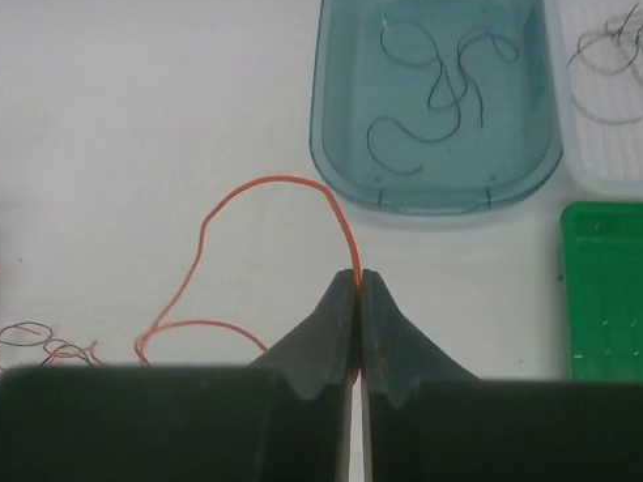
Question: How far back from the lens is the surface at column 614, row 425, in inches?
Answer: 1.2 in.

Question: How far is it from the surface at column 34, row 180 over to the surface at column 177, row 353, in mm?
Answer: 327 mm.

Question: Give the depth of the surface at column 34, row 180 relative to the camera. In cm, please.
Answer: 69.9 cm.

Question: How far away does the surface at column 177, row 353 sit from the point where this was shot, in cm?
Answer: 57.3 cm.

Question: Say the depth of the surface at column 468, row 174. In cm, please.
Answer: 56.0 cm.

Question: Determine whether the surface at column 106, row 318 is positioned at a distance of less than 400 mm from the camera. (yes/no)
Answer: No.

